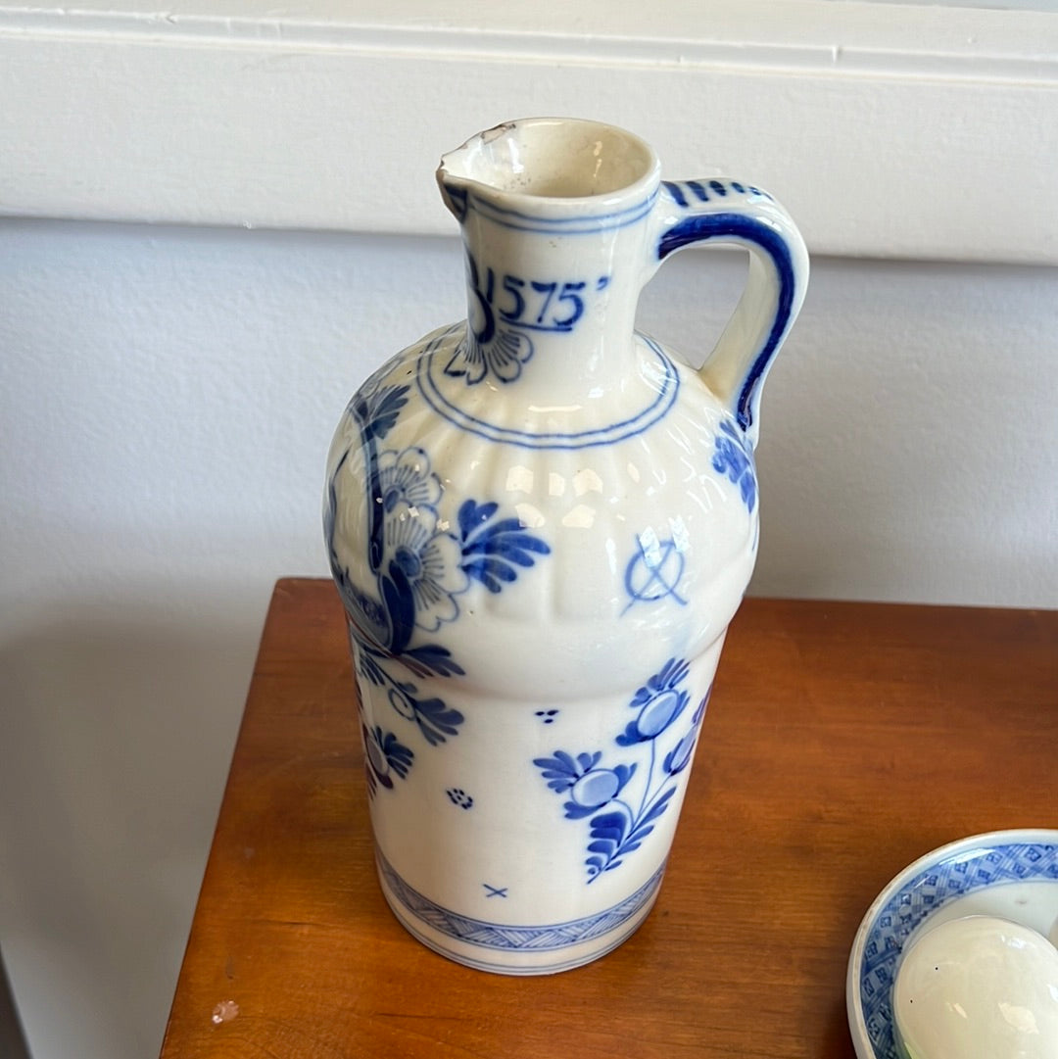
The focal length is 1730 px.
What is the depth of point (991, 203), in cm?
59.5
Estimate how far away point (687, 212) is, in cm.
45.3
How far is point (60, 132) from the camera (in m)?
0.58
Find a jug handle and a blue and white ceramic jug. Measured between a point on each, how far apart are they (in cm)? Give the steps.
Jug handle: at (761, 286), depth: about 48.2 cm
Blue and white ceramic jug: at (548, 545), depth: about 44.1 cm
Difference across the image: about 9.3 cm
Depth difference = 48.2 - 44.1 = 4.1 cm
Distance = sqrt(difference across the image^2 + depth difference^2) = sqrt(9.3^2 + 4.1^2) = 10.2 cm
